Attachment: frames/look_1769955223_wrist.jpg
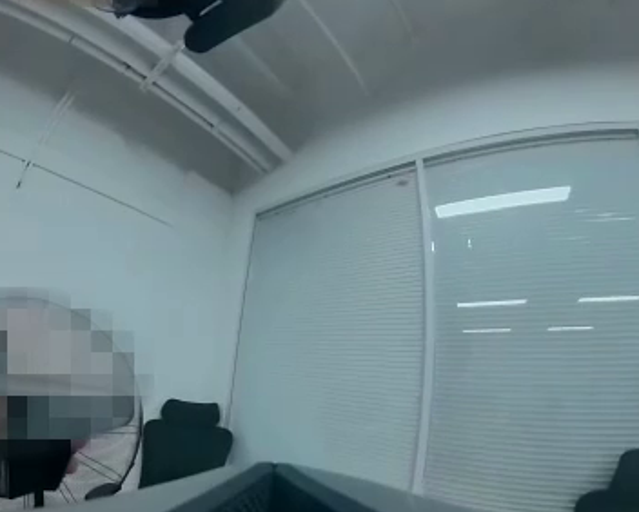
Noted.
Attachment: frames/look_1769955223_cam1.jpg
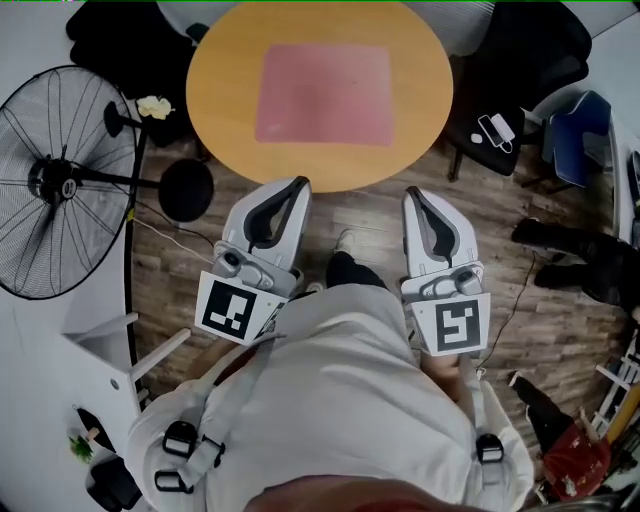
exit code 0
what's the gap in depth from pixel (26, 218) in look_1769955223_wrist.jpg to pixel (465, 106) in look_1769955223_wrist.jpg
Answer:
1.6 feet
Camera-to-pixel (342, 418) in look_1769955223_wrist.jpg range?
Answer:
3.5 feet
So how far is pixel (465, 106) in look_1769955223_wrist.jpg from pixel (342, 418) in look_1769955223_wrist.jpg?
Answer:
5.7 feet
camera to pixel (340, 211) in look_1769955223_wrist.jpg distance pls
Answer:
5.2 feet
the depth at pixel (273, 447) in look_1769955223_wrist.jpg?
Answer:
3.8 feet
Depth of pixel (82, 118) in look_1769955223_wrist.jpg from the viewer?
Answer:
4.4 feet
